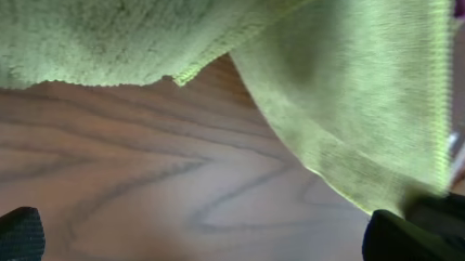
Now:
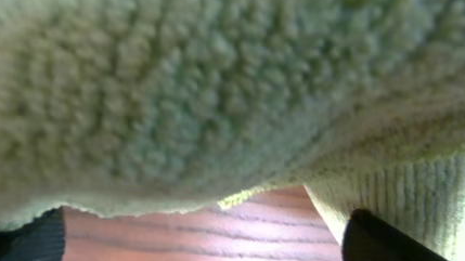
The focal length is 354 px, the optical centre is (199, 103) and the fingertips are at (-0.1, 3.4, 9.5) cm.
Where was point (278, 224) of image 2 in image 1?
[218, 113]
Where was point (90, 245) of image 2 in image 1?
[71, 108]
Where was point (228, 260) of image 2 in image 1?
[177, 137]
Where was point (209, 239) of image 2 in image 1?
[164, 118]
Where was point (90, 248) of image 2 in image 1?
[71, 110]
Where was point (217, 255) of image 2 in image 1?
[169, 131]
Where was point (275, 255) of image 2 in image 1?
[216, 139]
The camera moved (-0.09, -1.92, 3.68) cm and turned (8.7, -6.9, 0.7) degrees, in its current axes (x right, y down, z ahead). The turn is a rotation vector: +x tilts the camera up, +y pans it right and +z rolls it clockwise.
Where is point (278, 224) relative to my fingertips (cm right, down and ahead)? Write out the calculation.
In image 1: (218, 113)
Lens distortion: small
With the camera's turn undone = (218, 113) rotated by (-8.7, 6.9, -0.7) degrees = (262, 168)
Shift in y = 168 - 224 = -56 px
Pixels from centre = 168 - 103 = 65 px
Depth = (focal length · move down - pixels from centre · move ahead) / shift = (354 · (-1.92) - 65 · 3.68) / (-56) = (-679.68 - 239.2) / (-56) = -918.88 / (-56) = 16.4 cm
Right of the camera = (x - centre x) · depth / focal length = (278 - 199) · 16.4 / 354 = 3.7 cm
Down from the camera = (y - centre y) · depth / focal length = (224 - 103) · 16.4 / 354 = 5.6 cm
Offset = (right, down, depth) - fingertips = (3.7, 5.6, 16.4) - (-0.1, 3.4, 9.5) = (3.8, 2.2, 6.9) cm
Between the fingers? no
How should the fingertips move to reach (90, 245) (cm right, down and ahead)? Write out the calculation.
In image 1: (71, 108)
Lens distortion: small
With the camera's turn undone = (71, 108) rotated by (-8.7, 6.9, -0.7) degrees = (116, 163)
Shift in y = 163 - 245 = -82 px
Pixels from centre = 163 - 103 = 60 px
Depth = (focal length · move down - pixels from centre · move ahead) / shift = (354 · (-1.92) - 60 · 3.68) / (-82) = (-679.68 - 220.8) / (-82) = -900.48 / (-82) = 11.0 cm
Right of the camera = (x - centre x) · depth / focal length = (90 - 199) · 11.0 / 354 = -3.4 cm
Down from the camera = (y - centre y) · depth / focal length = (245 - 103) · 11.0 / 354 = 4.4 cm
Offset = (right, down, depth) - fingertips = (-3.4, 4.4, 11.0) - (-0.1, 3.4, 9.5) = (-3.3, 1.0, 1.5) cm
Between the fingers? maybe
